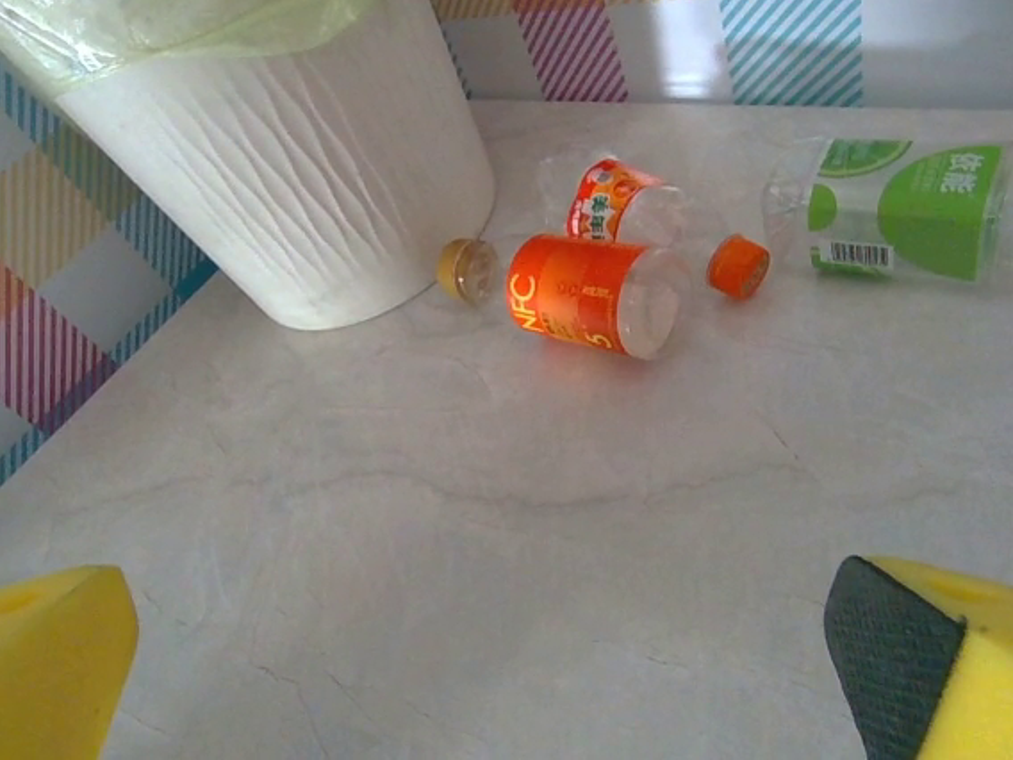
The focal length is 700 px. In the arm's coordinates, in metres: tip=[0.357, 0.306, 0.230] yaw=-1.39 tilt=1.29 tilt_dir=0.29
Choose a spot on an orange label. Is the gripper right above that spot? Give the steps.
Orange label: at (562, 282)
Going straight down, the gripper lands: below the picture
Error right in the picture ≈ -0.011 m
Error up in the picture ≈ 0.243 m
Picture right, in the arm's axes = (cos(yaw), sin(yaw)) = (cos(-1.39), sin(-1.39)) = (0.180, -0.984)
Picture up, in the arm's axes = (-sin(yaw), cos(yaw)) = (0.984, 0.180)
Move = error right × picture right + error up × picture up = -0.011 × (0.180, -0.984) + 0.243 × (0.984, 0.180) = (0.237, 0.055) m
Target = tip + move = (0.357, 0.306) + (0.237, 0.055) = (0.594, 0.361) m
Length of the move = √(0.237² + 0.055²) = 0.243 m
Lined up (within 0.02 m)? 0.243 ≥ 0.02, so no
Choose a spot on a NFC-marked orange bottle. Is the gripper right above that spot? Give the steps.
NFC-marked orange bottle: at (614, 297)
Going straight down, the gripper lands: below the picture
Error right in the picture ≈ 0.014 m
Error up in the picture ≈ 0.220 m
Picture right, in the arm's axes = (cos(yaw), sin(yaw)) = (cos(-1.39), sin(-1.39)) = (0.180, -0.984)
Picture up, in the arm's axes = (-sin(yaw), cos(yaw)) = (0.984, 0.180)
Move = error right × picture right + error up × picture up = 0.014 × (0.180, -0.984) + 0.220 × (0.984, 0.180) = (0.219, 0.026) m
Target = tip + move = (0.357, 0.306) + (0.219, 0.026) = (0.576, 0.332) m
Length of the move = √(0.219² + 0.026²) = 0.221 m
Lined up (within 0.02 m)? 0.221 ≥ 0.02, so no
